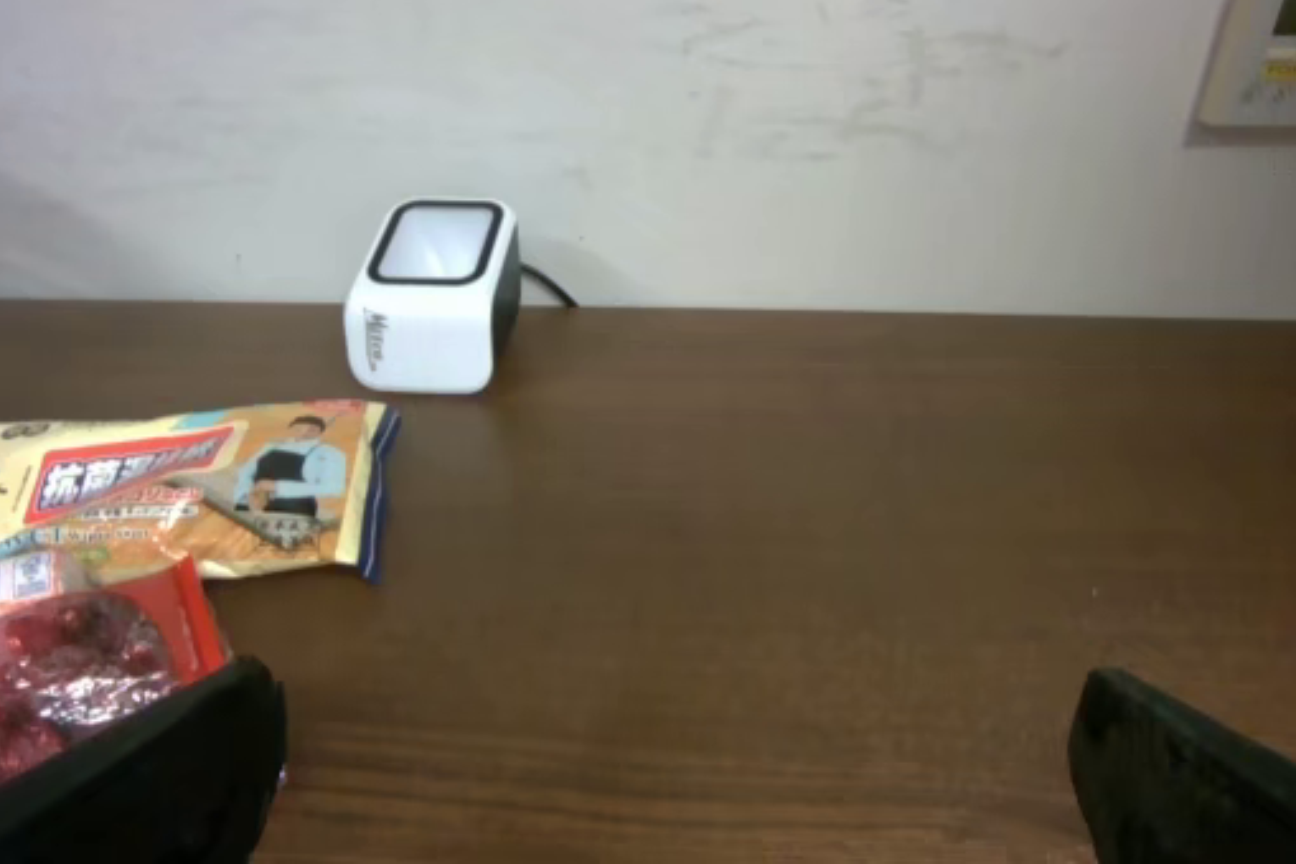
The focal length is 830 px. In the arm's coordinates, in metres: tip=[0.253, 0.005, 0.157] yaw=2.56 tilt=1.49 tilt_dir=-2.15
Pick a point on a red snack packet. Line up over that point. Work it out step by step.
Red snack packet: pixel (34, 656)
Going straight down, the gripper lands: below the image
Gap right in the image ≈ -0.208 m
Gap up in the image ≈ 0.123 m
Image right, in the arm's axes = (cos(yaw), sin(yaw)) = (cos(2.56), sin(2.56)) = (-0.836, 0.549)
Image up, in the arm's axes = (-sin(yaw), cos(yaw)) = (-0.549, -0.836)
Move = gap right · image right + gap up · image up = -0.208 · (-0.836, 0.549) + 0.123 · (-0.549, -0.836) = (0.106, -0.217) m
Goal = tip + move = (0.253, 0.005) + (0.106, -0.217) = (0.359, -0.212) m
Distance to move = √(0.106² + (-0.217)²) = 0.242 m
Lined up before moving (within 0.02 m)? 0.242 ≥ 0.02, so no
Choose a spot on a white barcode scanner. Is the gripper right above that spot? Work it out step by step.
White barcode scanner: pixel (430, 313)
Going straight down, the gripper lands: below the image
Gap right in the image ≈ -0.147 m
Gap up in the image ≈ 0.383 m
Image right, in the arm's axes = (cos(yaw), sin(yaw)) = (cos(2.56), sin(2.56)) = (-0.836, 0.549)
Image up, in the arm's axes = (-sin(yaw), cos(yaw)) = (-0.549, -0.836)
Move = gap right · image right + gap up · image up = -0.147 · (-0.836, 0.549) + 0.383 · (-0.549, -0.836) = (-0.087, -0.401) m
Goal = tip + move = (0.253, 0.005) + (-0.087, -0.401) = (0.166, -0.396) m
Distance to move = √((-0.087)² + (-0.401)²) = 0.410 m
Lined up (within 0.02 m)? 0.410 ≥ 0.02, so no
